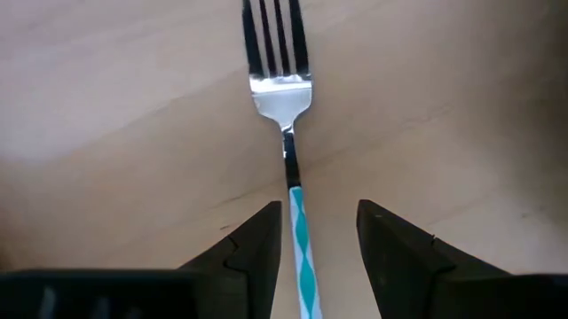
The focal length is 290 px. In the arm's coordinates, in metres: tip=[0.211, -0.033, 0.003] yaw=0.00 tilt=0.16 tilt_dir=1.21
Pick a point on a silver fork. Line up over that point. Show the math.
Silver fork: at (281, 89)
Where the gripper would land: (308, 201)
Error right in the image ~ -0.011 m
Error up in the image ~ 0.047 m
Image right, in the arm's axes = (cos(yaw), sin(yaw)) = (cos(0.00), sin(0.00)) = (1.000, 0.000)
Image up, in the arm's axes = (-sin(yaw), cos(yaw)) = (0.000, 1.000)
Move = error right * image right + error up * image up = -0.011 * (1.000, 0.000) + 0.047 * (0.000, 1.000) = (-0.011, 0.047) m
Goal = tip + move = (0.211, -0.033) + (-0.011, 0.047) = (0.200, 0.014) m
Distance to move = sqrt((-0.011)**2 + 0.047**2) = 0.048 m
Lined up before the move (within 0.02 m)? 0.048 >= 0.02, so no
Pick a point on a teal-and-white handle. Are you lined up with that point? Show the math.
Teal-and-white handle: at (300, 232)
Where the gripper would land: (308, 201)
Error right in the image ~ -0.003 m
Error up in the image ~ -0.014 m
Image right, in the arm's axes = (cos(yaw), sin(yaw)) = (cos(0.00), sin(0.00)) = (1.000, 0.000)
Image up, in the arm's axes = (-sin(yaw), cos(yaw)) = (0.000, 1.000)
Move = error right * image right + error up * image up = -0.003 * (1.000, 0.000) + (-0.014) * (0.000, 1.000) = (-0.003, -0.014) m
Goal = tip + move = (0.211, -0.033) + (-0.003, -0.014) = (0.208, -0.047) m
Distance to move = sqrt((-0.003)**2 + (-0.014)**2) = 0.014 m
Lined up (within 0.02 m)? 0.014 < 0.02, so yes
